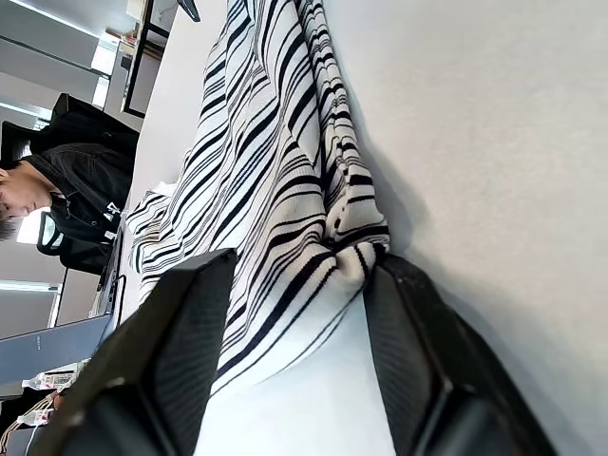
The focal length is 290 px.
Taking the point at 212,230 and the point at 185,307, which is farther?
the point at 212,230

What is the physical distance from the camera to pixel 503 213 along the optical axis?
73mm

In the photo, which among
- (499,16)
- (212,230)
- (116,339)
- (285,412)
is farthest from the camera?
(212,230)

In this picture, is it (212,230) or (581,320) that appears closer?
(581,320)

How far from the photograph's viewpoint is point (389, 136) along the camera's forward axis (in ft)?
0.347

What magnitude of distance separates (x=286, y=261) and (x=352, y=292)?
1.01 inches

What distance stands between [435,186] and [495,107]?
0.025m

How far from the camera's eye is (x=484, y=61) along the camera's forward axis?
0.277 feet

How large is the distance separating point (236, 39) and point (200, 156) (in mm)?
97

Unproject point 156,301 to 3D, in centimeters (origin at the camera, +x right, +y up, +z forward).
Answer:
(-3.4, -1.3, 6.5)

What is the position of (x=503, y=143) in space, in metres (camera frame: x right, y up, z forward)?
(0.052, 0.027, 0.076)

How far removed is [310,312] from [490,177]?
6.3 cm

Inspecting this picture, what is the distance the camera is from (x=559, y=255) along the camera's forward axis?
0.209 feet

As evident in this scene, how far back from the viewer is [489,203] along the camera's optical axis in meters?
0.076

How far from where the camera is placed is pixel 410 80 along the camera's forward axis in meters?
0.103

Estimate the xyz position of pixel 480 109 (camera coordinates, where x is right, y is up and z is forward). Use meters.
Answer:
(0.050, 0.039, 0.083)

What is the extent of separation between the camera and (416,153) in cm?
9.6

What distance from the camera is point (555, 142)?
68 millimetres

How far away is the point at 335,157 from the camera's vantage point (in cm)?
11.1

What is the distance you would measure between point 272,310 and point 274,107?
0.122m

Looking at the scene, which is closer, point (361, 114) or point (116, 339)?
point (116, 339)

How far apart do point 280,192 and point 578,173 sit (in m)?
0.089

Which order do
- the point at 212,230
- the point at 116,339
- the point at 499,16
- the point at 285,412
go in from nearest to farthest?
the point at 116,339 < the point at 499,16 < the point at 285,412 < the point at 212,230
